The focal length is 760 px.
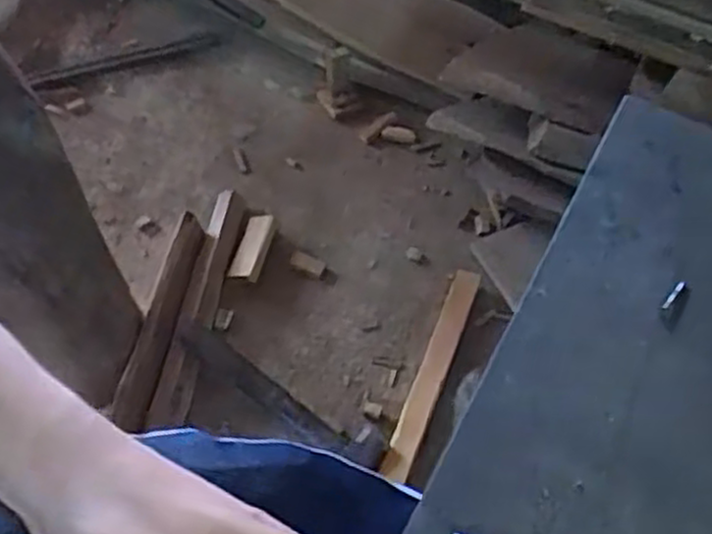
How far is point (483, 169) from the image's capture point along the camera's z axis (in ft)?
4.368

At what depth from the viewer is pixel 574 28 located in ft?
4.005

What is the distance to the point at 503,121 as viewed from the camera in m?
1.303

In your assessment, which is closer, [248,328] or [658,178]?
[658,178]

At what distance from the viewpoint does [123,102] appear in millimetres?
1430

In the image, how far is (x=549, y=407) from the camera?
1.262 feet

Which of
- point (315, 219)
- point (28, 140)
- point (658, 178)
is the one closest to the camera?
point (658, 178)

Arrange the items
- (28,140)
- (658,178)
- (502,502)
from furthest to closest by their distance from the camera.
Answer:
(28,140)
(658,178)
(502,502)

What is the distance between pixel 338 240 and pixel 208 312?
0.257 m

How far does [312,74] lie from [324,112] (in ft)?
0.246

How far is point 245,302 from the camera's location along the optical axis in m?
1.234

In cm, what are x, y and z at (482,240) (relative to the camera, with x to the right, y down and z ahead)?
(21.8, -4.6, 129.9)

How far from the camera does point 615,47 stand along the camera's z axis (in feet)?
3.926

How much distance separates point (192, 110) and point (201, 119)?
1.11 inches

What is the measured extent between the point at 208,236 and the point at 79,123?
0.356 m

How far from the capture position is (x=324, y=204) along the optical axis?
139.9 cm

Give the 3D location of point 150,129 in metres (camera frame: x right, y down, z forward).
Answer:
(-0.368, -0.248, 1.390)

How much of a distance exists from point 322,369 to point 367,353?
76mm

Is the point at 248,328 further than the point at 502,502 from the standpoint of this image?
Yes

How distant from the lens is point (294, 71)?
1.467 metres

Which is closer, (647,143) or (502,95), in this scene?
(647,143)

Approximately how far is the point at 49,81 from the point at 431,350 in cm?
85.8

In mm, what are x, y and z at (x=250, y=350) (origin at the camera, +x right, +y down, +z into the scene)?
(-161, 129, 1182)
